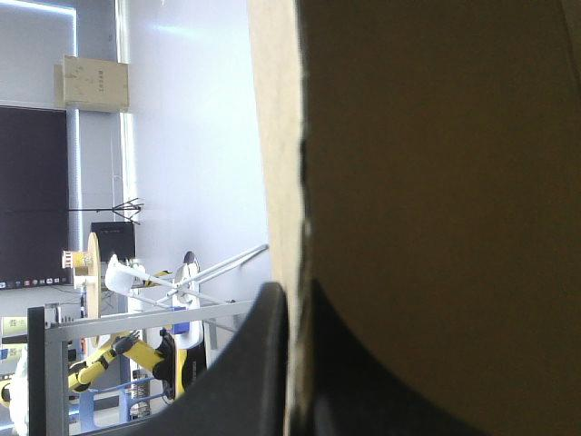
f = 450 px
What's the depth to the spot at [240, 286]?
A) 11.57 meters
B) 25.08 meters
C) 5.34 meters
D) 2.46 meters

D) 2.46 meters

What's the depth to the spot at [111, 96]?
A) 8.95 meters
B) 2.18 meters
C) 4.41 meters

C) 4.41 meters

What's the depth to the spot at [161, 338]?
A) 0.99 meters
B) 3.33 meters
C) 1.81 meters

B) 3.33 meters

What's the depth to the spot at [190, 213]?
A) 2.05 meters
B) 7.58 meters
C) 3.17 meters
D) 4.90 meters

C) 3.17 meters

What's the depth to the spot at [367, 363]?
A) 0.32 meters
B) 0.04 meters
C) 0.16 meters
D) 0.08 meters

D) 0.08 meters

